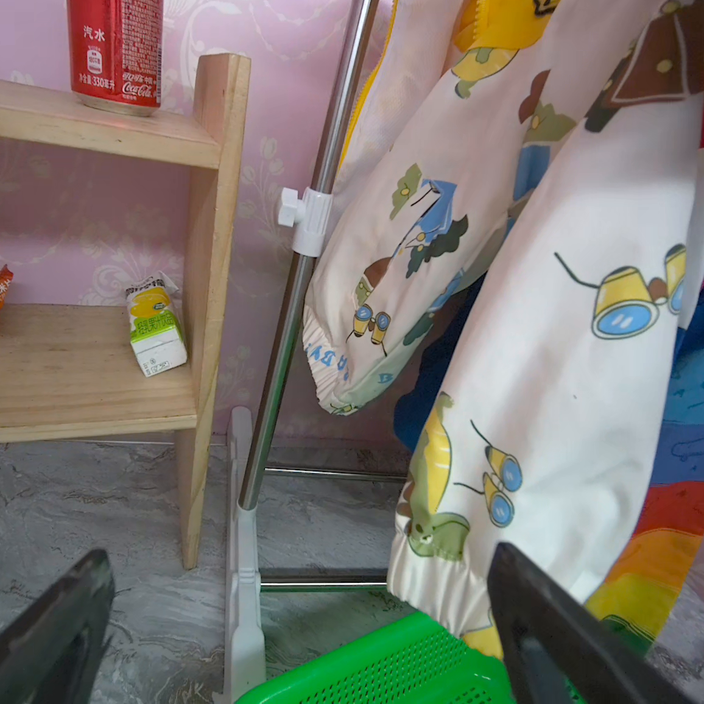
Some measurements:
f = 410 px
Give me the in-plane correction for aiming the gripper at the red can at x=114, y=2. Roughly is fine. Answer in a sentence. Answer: To point right at the red can at x=114, y=2, I need to shift 13 cm left and 15 cm up.
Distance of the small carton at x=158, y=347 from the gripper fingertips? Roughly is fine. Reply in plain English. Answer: Distance from the fingertips to the small carton at x=158, y=347: 33 cm.
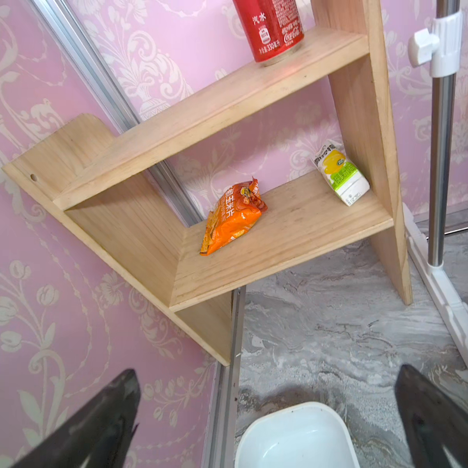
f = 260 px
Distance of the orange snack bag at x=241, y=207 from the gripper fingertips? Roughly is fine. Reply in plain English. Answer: Distance from the fingertips to the orange snack bag at x=241, y=207: 36 cm.
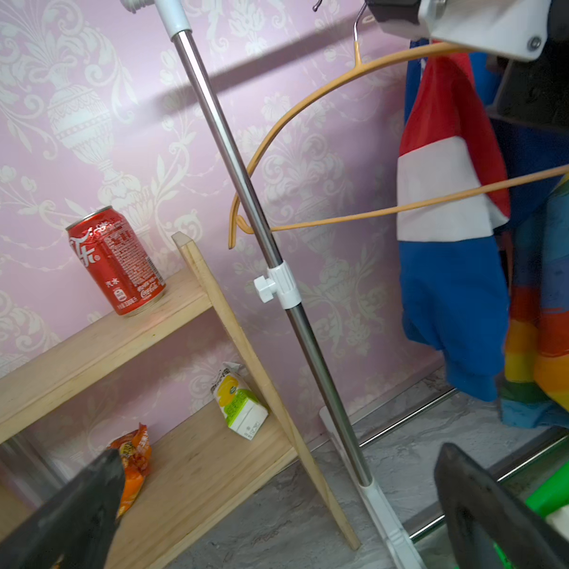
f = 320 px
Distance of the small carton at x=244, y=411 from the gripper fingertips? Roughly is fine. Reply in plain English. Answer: Distance from the fingertips to the small carton at x=244, y=411: 35 cm.
